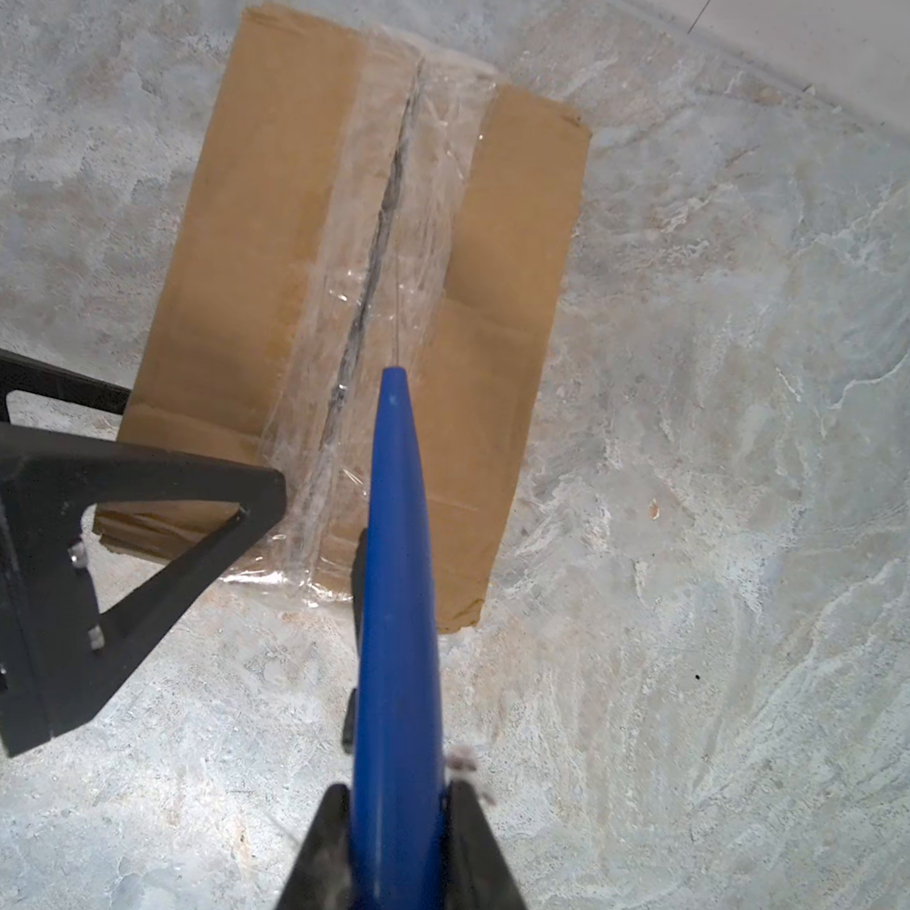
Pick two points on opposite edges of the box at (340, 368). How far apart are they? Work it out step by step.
Actual size ≈ 18.2 cm
Edges: (285, 585), (424, 43)
Size in pixels = √((424 - 285)² + (585 - 43)²) = 560 px
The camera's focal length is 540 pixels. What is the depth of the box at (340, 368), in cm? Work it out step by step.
Distance = focal length × actual size / size in pixels = 540 × 18.2 / 560 = 17.6 cm
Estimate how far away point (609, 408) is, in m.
0.354
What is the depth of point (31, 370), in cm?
18.5
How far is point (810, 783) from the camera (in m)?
0.345
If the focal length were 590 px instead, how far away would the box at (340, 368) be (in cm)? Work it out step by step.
Distance = focal length × actual size / size in pixels = 590 × 18.2 / 560 = 19.2 cm
